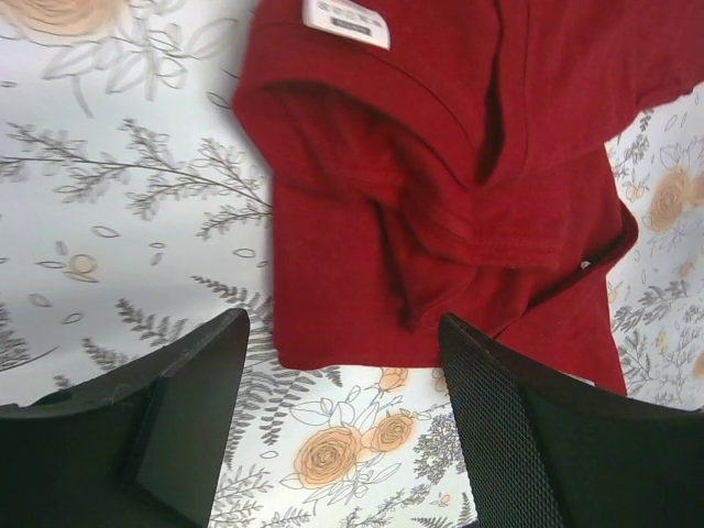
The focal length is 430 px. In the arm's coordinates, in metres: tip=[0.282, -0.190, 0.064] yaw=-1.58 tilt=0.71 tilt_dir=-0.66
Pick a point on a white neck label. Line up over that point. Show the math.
White neck label: at (345, 20)
Going straight down, the gripper lands at: (294, 281)
Error right in the picture ≈ 0.002 m
Error up in the picture ≈ 0.093 m
Picture right, in the arm's axes = (cos(yaw), sin(yaw)) = (cos(-1.58), sin(-1.58)) = (-0.009, -1.000)
Picture up, in the arm's axes = (-sin(yaw), cos(yaw)) = (1.000, -0.009)
Move = error right × picture right + error up × picture up = 0.002 × (-0.009, -1.000) + 0.093 × (1.000, -0.009) = (0.093, -0.003) m
New position = tip + move = (0.282, -0.190) + (0.093, -0.003) = (0.375, -0.193) m
Distance to move = √(0.093² + (-0.003)²) = 0.093 m
Lined up to begin with (within 0.02 m)? 0.093 ≥ 0.02, so no
